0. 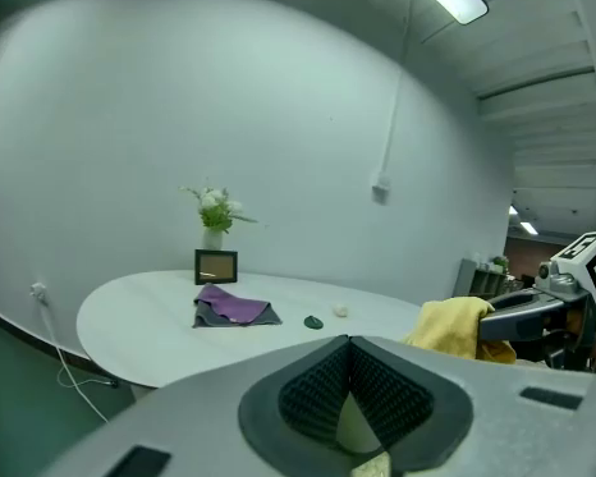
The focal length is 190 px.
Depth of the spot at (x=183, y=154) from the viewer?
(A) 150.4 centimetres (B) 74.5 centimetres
B
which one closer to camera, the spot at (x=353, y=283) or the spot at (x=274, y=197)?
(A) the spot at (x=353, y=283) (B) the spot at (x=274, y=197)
B
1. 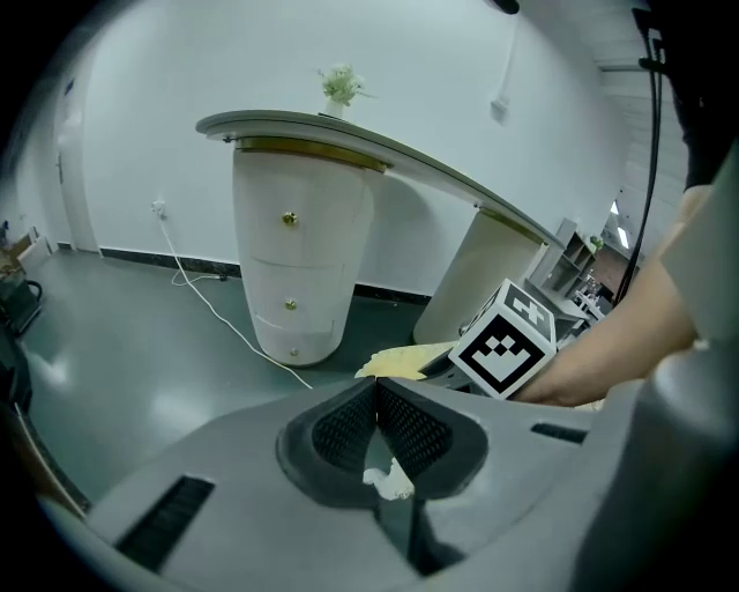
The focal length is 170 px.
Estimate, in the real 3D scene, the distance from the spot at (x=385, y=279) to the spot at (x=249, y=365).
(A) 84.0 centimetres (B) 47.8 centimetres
A
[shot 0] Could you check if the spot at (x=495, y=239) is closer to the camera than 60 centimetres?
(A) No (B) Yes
A
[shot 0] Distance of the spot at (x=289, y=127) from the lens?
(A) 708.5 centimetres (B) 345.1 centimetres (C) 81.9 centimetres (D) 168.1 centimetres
C
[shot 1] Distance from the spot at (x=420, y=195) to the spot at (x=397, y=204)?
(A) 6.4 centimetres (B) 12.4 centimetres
B
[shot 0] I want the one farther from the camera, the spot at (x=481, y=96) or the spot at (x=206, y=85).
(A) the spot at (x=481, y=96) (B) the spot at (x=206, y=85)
A
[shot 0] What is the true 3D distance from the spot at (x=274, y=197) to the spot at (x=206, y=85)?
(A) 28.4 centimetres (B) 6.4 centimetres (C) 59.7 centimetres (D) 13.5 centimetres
C
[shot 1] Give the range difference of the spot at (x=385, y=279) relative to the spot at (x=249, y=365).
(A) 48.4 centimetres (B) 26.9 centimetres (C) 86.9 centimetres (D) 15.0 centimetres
A
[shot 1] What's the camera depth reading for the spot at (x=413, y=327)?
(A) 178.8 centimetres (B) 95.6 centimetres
B
